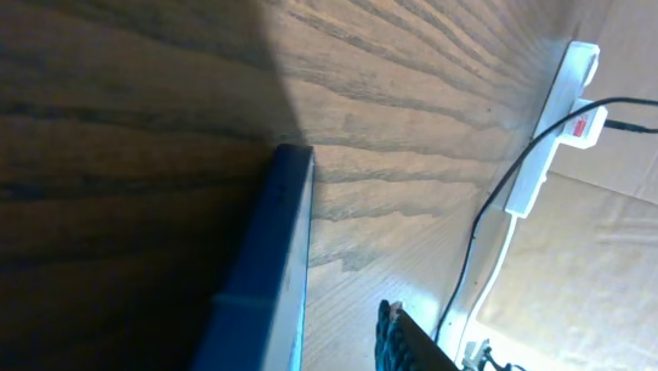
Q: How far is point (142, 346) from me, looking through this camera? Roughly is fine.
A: 0.07 m
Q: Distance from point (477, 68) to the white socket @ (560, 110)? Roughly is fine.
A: 0.32 m
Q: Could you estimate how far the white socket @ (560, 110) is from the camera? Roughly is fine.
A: 0.44 m
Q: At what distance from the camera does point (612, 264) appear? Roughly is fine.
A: 0.80 m
